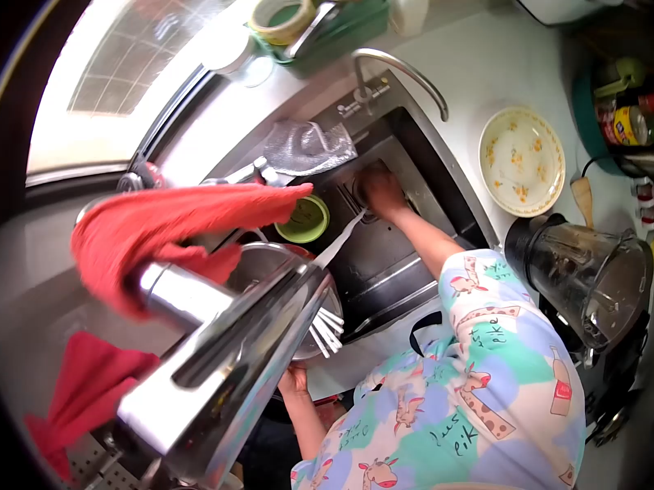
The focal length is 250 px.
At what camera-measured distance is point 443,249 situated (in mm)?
360

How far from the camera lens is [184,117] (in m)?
0.407

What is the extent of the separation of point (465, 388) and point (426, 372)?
11.3 centimetres

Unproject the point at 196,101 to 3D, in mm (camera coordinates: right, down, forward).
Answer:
(-265, -279, 390)

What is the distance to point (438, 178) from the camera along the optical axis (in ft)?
1.870

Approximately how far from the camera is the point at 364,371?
1.788ft

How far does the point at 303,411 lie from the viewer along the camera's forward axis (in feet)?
1.445

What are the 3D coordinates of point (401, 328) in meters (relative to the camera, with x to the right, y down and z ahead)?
(0.154, 0.176, 0.491)

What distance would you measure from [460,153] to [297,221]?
402mm

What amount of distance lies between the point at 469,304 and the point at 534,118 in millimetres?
386

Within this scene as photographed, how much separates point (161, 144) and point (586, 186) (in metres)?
0.932

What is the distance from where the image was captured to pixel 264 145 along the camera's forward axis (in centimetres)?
45.5

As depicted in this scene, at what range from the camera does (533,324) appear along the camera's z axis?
162mm

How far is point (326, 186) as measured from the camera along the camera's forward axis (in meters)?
0.679

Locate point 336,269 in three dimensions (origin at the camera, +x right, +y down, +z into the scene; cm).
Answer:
(2.8, 7.5, 77.8)

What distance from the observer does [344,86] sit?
0.404 m

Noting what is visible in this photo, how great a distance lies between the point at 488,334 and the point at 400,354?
326 mm

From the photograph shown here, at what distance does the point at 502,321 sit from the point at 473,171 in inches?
12.00
